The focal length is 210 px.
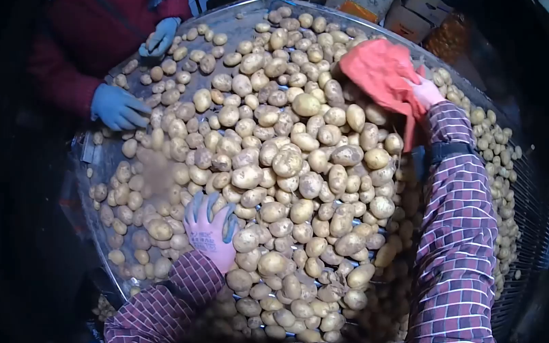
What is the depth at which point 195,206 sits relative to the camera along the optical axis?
353 millimetres

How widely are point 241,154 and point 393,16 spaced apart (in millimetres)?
1454

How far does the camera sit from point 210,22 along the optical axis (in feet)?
1.62

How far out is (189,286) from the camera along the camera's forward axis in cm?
29.8

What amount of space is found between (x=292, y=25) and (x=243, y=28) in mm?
147

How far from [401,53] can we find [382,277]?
47.6 cm

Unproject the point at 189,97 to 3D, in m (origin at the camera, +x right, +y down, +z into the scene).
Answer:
(-0.225, -0.190, 0.493)

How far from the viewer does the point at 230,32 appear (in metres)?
0.51

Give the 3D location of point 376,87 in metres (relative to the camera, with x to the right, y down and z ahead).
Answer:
(0.183, -0.156, 0.329)

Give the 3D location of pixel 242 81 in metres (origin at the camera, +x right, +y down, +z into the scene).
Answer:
(-0.076, -0.200, 0.435)

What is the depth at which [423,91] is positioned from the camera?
0.30 meters

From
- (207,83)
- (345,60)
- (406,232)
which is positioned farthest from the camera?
(207,83)

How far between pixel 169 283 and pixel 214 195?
0.19 metres

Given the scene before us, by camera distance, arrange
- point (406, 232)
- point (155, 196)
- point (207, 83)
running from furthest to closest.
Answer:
point (207, 83) > point (155, 196) > point (406, 232)

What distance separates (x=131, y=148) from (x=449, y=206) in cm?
64.7

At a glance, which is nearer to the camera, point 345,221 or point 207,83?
point 345,221

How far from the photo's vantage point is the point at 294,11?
48.7cm

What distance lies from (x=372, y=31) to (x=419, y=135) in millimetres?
352

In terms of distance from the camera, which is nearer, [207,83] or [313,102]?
[313,102]

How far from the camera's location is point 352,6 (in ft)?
2.34

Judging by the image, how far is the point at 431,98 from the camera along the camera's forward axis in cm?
29.0

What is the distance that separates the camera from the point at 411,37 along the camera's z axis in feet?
3.25

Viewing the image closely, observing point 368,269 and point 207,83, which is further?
point 207,83
